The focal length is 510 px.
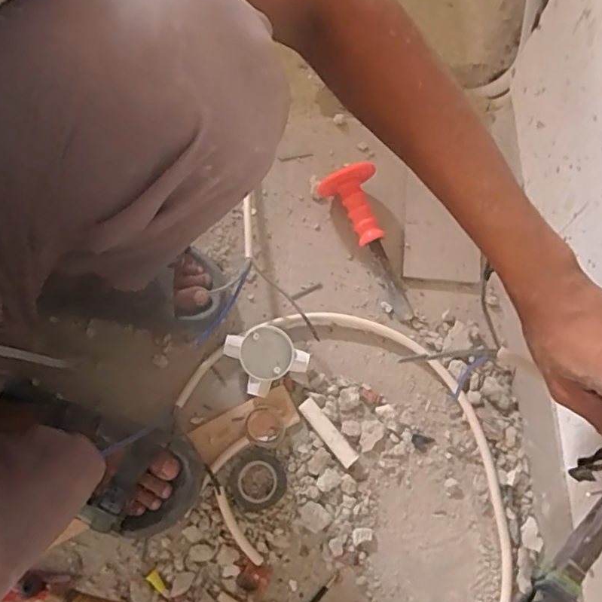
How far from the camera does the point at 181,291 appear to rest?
0.61 metres

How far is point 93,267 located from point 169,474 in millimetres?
236

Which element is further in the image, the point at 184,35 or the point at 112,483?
the point at 112,483

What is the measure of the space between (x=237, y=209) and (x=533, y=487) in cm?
48.8

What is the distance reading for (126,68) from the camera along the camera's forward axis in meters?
0.22

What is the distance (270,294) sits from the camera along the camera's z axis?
2.151 ft

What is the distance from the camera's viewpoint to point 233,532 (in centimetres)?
56.1

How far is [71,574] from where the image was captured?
0.56 m

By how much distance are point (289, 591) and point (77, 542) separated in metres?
0.25

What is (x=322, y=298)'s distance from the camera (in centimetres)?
65.1

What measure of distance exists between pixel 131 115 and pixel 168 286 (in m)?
0.40

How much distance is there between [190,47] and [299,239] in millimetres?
462

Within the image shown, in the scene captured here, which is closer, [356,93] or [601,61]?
[356,93]

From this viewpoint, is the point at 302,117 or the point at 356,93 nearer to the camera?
the point at 356,93

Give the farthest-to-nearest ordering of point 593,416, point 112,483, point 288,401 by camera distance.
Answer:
point 288,401 → point 112,483 → point 593,416

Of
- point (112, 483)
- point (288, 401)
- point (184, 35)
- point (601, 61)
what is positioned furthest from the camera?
point (288, 401)

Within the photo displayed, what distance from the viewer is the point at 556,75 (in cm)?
49.5

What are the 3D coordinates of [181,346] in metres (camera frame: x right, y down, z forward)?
(-0.149, 0.057, 0.634)

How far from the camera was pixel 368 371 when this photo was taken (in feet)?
2.04

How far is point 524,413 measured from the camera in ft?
1.91

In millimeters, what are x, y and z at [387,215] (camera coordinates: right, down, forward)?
(117, -115, 690)

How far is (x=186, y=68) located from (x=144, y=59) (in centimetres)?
1.8

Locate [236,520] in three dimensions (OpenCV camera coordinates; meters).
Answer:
(-0.071, 0.244, 0.566)
